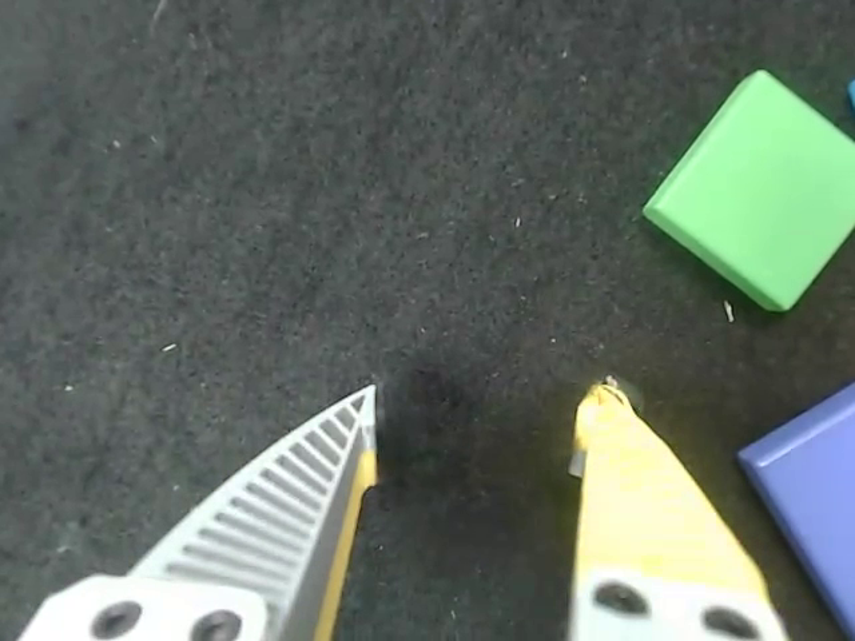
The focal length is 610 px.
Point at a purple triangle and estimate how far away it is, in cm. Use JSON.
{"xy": [815, 482], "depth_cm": 12.6}
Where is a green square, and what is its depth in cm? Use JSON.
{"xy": [762, 187], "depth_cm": 12.0}
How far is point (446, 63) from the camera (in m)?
0.128
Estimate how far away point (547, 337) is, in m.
0.131
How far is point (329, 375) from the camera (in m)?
0.132
